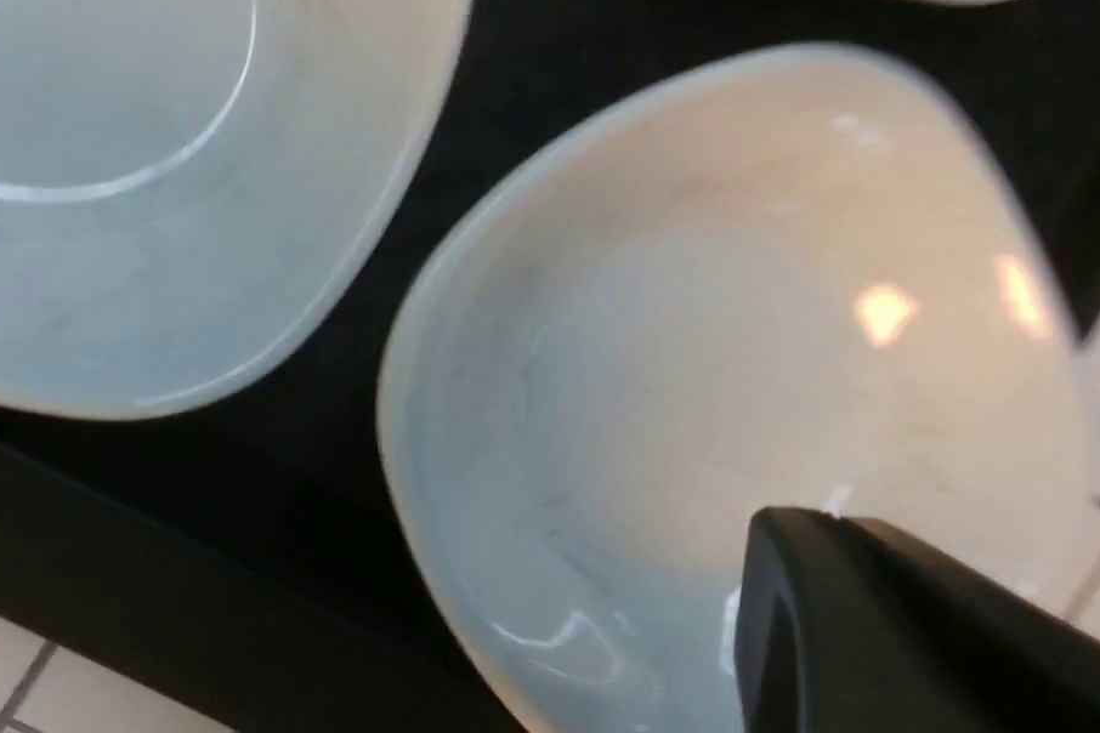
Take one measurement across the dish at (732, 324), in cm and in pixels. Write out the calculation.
Actual size: about 12.2 cm
Edges: (404, 527), (1044, 267)
Size in the image = sqrt((1044 - 404)^2 + (527 - 267)^2) = 691 px
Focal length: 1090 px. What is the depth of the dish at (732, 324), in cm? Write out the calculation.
Depth = focal length * actual size / size in the image = 1090 * 12.2 / 691 = 19.2 cm
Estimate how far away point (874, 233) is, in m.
0.20
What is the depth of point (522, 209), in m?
0.18
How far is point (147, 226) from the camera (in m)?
0.18
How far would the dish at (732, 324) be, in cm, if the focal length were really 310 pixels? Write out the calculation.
Depth = focal length * actual size / size in the image = 310 * 12.2 / 691 = 5.5 cm
